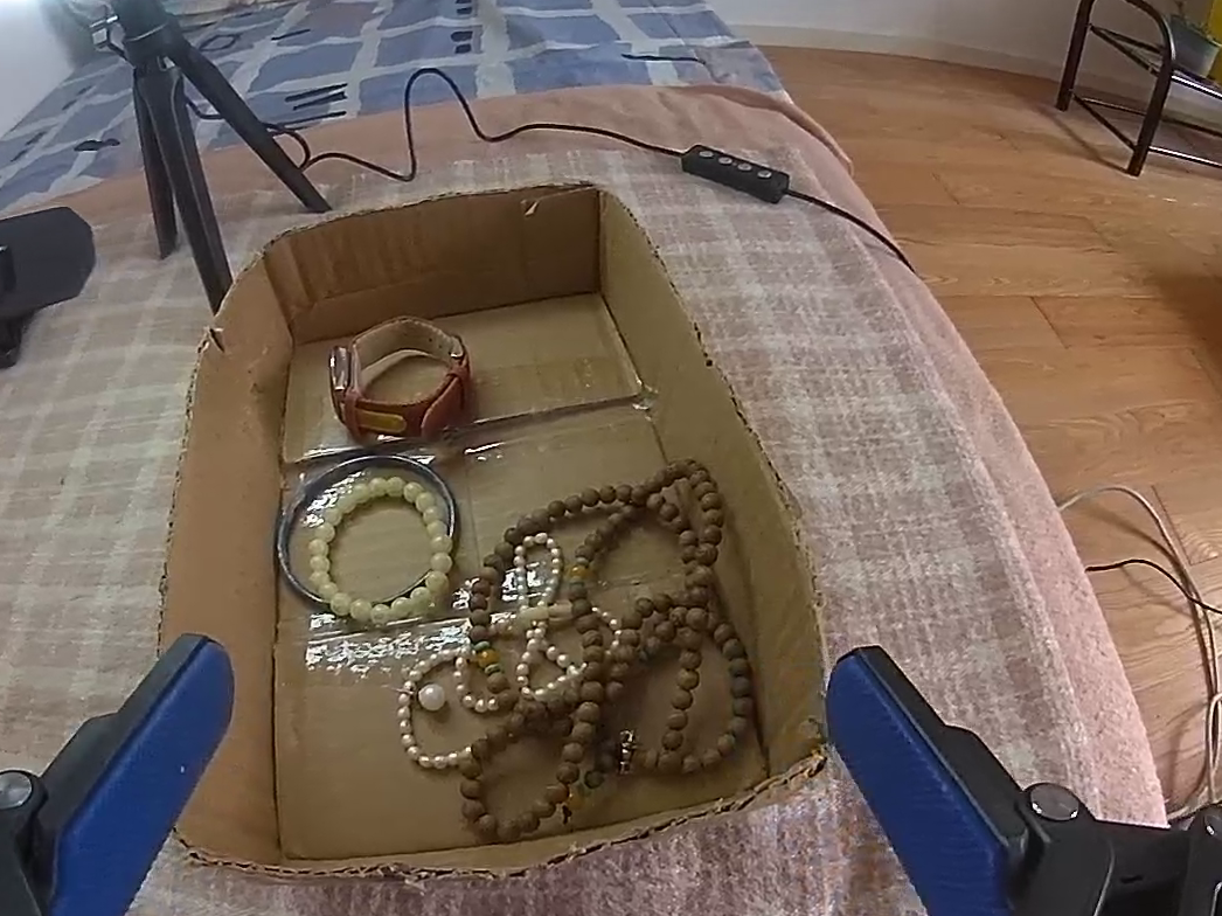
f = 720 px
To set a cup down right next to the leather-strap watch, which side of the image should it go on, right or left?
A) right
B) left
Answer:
B
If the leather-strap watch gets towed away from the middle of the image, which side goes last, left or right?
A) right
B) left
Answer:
A
